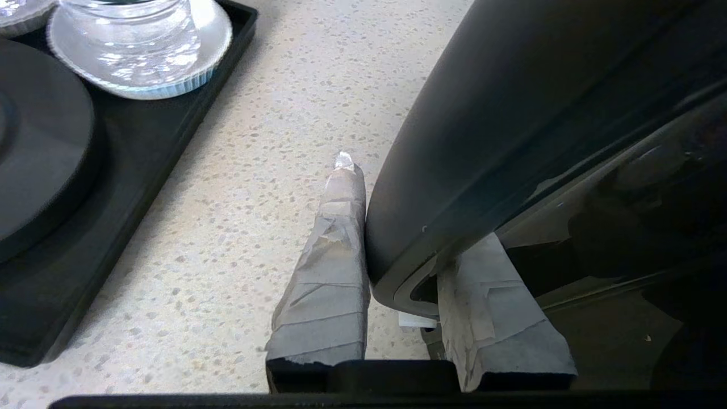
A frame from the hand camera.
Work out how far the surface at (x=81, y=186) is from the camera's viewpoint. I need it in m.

0.183 m

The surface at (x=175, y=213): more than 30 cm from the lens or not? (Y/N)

N

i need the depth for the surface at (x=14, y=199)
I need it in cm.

16.6 cm

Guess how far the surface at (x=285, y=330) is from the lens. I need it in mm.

75 mm

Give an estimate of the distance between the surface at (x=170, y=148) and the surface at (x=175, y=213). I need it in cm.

3.6 cm

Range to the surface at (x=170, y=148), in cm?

20.2 cm

